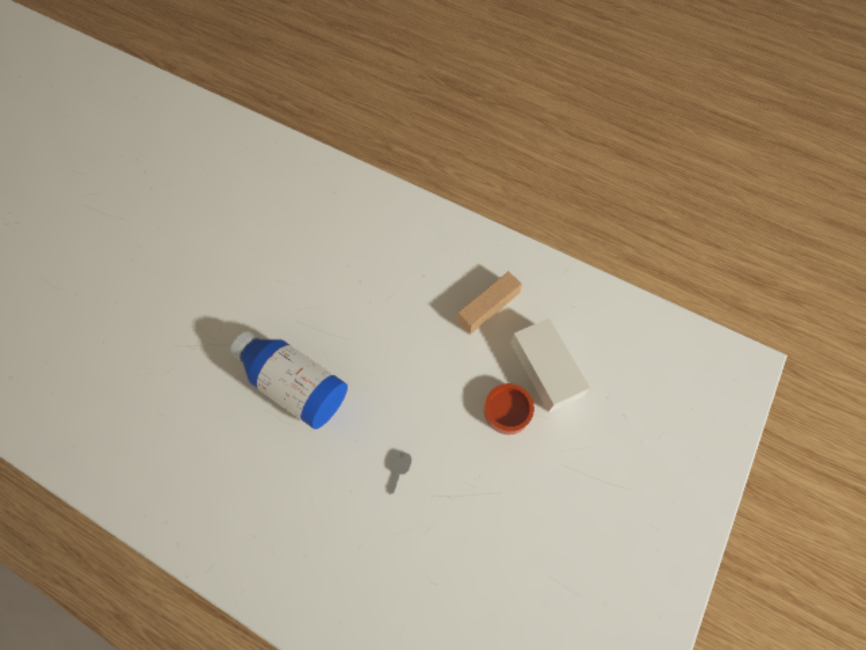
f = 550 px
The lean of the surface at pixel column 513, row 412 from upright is 90 deg.
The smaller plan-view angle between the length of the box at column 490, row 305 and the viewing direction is 49 deg.
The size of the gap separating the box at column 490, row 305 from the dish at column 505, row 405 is 2.7 inches.
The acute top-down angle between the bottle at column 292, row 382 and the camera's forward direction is 55 deg.
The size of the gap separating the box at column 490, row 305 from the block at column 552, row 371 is 1.5 inches.
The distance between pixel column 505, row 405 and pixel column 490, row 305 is 4.3 inches.
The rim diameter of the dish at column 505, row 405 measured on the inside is 1.6 inches.
